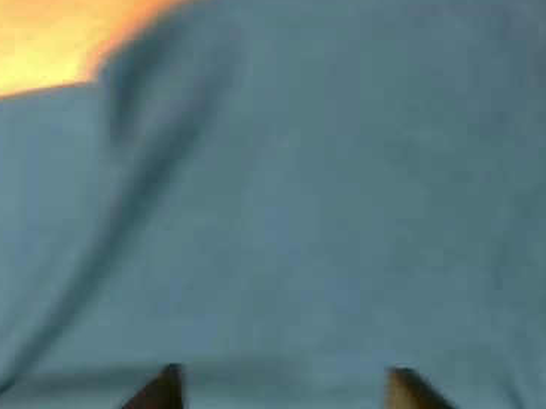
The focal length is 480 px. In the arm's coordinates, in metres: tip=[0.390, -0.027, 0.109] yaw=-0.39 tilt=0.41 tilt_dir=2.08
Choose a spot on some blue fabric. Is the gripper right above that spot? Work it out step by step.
Blue fabric: pixel (325, 200)
Spot straight below the gripper: (389, 242)
Gap right in the picture ≈ -0.030 m
Gap up in the picture ≈ 0.017 m
Picture right, in the arm's axes = (cos(yaw), sin(yaw)) = (cos(-0.39), sin(-0.39)) = (0.925, -0.380)
Picture up, in the arm's axes = (-sin(yaw), cos(yaw)) = (0.380, 0.925)
Move = gap right × picture right + gap up × picture up = -0.030 × (0.925, -0.380) + 0.017 × (0.380, 0.925) = (-0.021, 0.027) m
Goal = tip + move = (0.390, -0.027) + (-0.021, 0.027) = (0.369, 0.000) m
Distance to move = √((-0.021)² + 0.027²) = 0.034 m
Lined up (within 0.02 m)? 0.034 ≥ 0.02, so no
